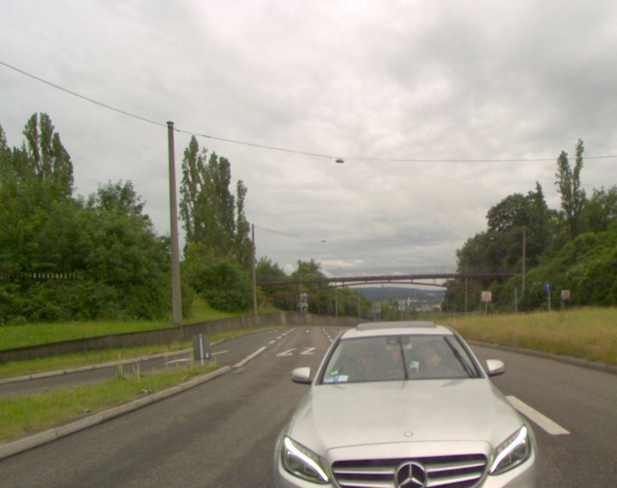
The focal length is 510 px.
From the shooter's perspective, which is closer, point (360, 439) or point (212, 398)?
point (360, 439)

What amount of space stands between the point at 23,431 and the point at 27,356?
15.8 m

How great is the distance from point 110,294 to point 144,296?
2.11 metres

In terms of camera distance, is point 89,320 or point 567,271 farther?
point 567,271

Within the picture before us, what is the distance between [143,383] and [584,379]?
10932 millimetres

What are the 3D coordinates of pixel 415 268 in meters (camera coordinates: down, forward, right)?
(3.59, 74.46, 16.17)

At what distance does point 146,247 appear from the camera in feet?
114

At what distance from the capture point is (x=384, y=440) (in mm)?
3210

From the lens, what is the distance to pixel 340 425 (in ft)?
11.9

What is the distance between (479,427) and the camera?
3.32 metres

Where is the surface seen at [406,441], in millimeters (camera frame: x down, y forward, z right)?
(1254, 3087, 634)

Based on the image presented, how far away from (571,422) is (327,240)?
180 ft

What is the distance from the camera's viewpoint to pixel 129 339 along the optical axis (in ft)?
81.7

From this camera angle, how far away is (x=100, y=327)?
26678 mm

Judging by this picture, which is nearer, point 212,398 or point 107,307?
point 212,398

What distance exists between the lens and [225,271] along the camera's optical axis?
51526 mm

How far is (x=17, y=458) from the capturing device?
266 inches

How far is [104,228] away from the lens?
1296 inches

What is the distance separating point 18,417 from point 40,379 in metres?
11.5

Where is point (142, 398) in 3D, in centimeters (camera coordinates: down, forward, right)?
(308, 1065, -315)

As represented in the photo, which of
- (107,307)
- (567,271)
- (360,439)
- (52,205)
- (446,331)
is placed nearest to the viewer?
(360,439)

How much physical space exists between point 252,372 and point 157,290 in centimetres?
1941

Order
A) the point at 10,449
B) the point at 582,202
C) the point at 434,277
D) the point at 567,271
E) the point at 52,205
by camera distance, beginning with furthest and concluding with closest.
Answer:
the point at 434,277 → the point at 582,202 → the point at 567,271 → the point at 52,205 → the point at 10,449
